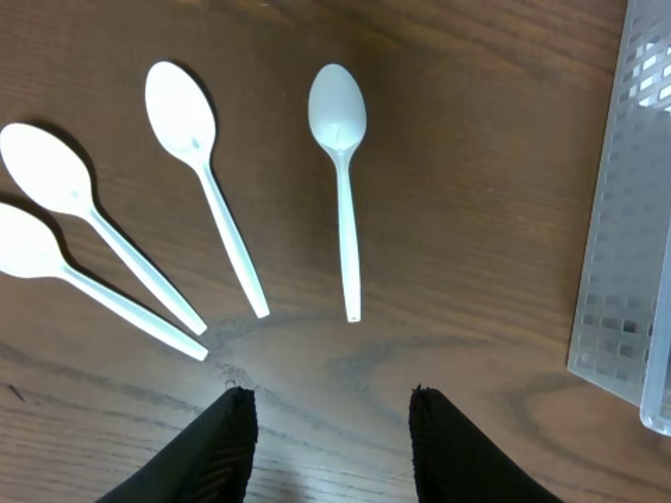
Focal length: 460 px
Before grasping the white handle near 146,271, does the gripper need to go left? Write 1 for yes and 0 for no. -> 1
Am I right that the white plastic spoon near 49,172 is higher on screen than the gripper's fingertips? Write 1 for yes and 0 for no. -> 1
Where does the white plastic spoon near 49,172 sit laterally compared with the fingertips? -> left by 0.172 m
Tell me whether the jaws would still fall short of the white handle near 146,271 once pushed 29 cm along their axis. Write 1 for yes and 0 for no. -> 0
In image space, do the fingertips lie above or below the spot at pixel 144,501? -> above
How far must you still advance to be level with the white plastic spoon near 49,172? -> ~0.200 m
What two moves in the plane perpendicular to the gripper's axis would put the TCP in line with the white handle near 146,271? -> left by 0.114 m, down by 0.064 m
